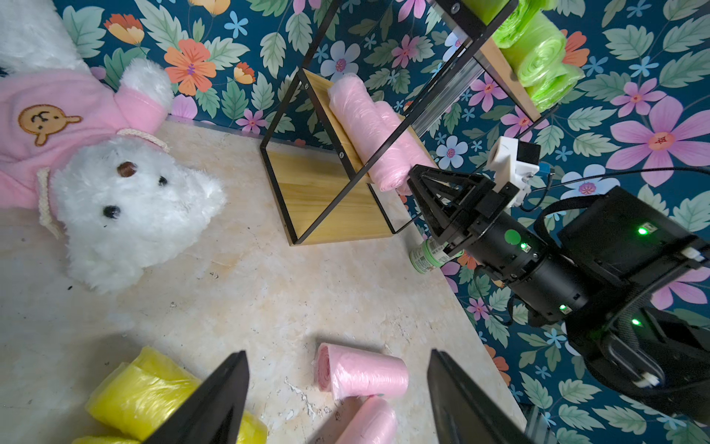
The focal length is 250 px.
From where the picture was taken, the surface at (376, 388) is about 331 millimeters away.
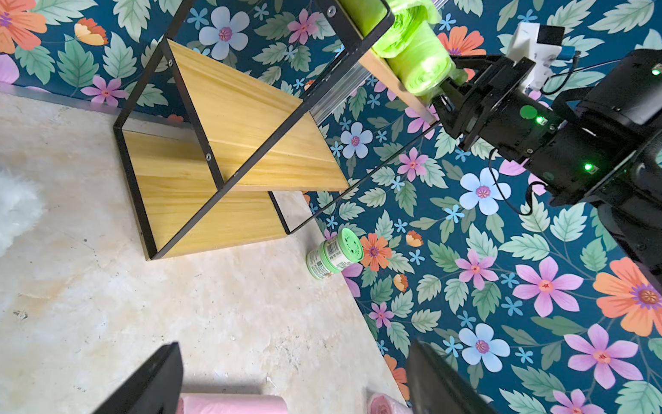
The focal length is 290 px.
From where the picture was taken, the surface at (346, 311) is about 650 millimeters away.
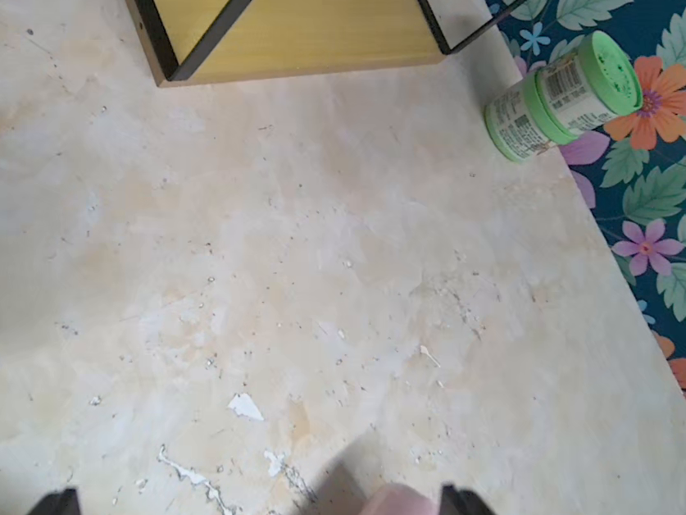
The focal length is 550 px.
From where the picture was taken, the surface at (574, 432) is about 465 millimeters away.
